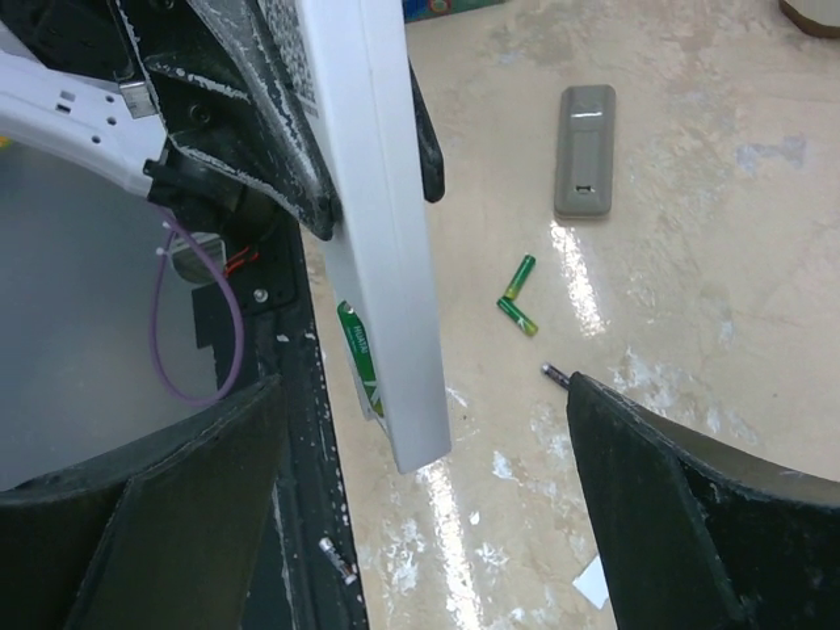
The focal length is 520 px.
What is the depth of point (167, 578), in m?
0.08
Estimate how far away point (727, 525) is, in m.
0.07
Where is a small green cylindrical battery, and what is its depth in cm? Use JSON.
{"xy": [505, 305], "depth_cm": 45.6}
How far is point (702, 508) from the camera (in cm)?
7.5
